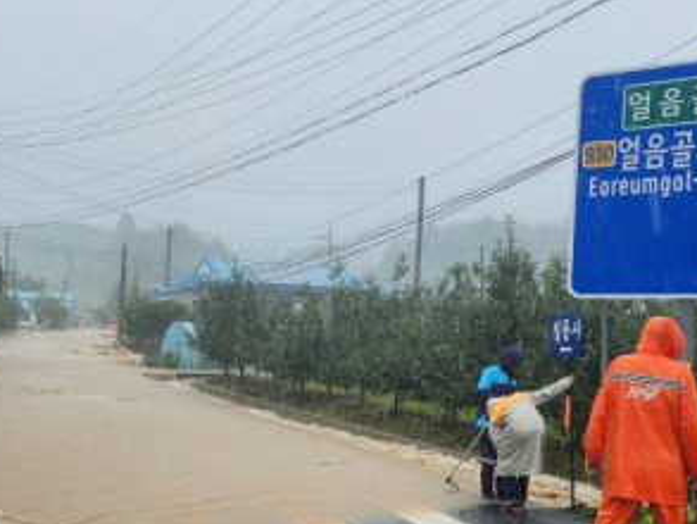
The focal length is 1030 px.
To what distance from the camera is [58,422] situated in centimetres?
1817

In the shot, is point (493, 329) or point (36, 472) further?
point (493, 329)

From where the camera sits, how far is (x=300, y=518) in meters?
9.70

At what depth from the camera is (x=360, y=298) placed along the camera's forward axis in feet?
80.5

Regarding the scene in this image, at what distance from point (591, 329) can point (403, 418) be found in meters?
6.59

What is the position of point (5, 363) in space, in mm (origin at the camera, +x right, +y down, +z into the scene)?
(-12187, 3573, 35706)

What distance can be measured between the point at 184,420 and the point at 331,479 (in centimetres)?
777

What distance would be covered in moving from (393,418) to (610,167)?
40.3 ft

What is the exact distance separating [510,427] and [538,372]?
245 inches

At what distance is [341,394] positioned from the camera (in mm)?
26924

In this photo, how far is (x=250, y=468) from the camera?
520 inches

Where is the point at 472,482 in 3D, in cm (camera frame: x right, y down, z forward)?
(150, 268, 1246)

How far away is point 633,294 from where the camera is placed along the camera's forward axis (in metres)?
9.84

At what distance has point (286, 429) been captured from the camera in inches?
736

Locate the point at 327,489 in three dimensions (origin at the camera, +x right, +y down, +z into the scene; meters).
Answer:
(-0.24, 2.58, 11.50)

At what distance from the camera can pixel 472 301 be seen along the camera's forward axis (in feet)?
60.7

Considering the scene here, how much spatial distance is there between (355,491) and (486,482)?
4.76 feet

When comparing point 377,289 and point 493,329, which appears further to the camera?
point 377,289

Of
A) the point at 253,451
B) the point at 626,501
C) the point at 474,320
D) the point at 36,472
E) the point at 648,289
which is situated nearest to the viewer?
the point at 626,501

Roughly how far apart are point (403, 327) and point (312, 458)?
25.1 feet

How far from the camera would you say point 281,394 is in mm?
26834

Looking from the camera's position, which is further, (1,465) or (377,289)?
(377,289)

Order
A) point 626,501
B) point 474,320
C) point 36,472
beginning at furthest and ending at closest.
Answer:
point 474,320 → point 36,472 → point 626,501
